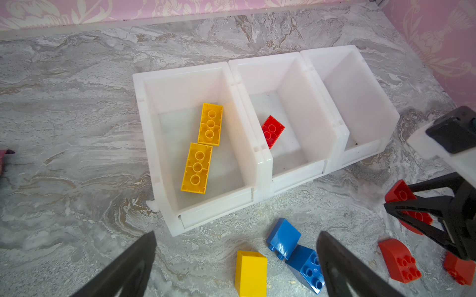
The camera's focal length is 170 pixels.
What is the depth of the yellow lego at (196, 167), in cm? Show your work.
Physical size ~ 6.4 cm
Edges: (192, 192), (200, 144)
Size in the image = sqrt((200 - 192)**2 + (192 - 144)**2) = 49 px
Distance from the camera = focal length * physical size / size in the image = 170 * 6.4 / 49 = 22.2 cm
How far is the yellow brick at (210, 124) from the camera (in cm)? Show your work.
Physical size ~ 6.3 cm
Edges: (208, 144), (214, 104)
Size in the image = sqrt((214 - 208)**2 + (144 - 104)**2) = 40 px
Distance from the camera = focal length * physical size / size in the image = 170 * 6.3 / 40 = 26.8 cm
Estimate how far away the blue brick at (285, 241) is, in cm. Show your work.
Physical size ~ 3.8 cm
Edges: (271, 232), (295, 247)
Size in the image = sqrt((295 - 271)**2 + (247 - 232)**2) = 28 px
Distance from the camera = focal length * physical size / size in the image = 170 * 3.8 / 28 = 23.1 cm
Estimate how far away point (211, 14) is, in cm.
37.2
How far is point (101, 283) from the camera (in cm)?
6.1
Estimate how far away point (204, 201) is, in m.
0.22
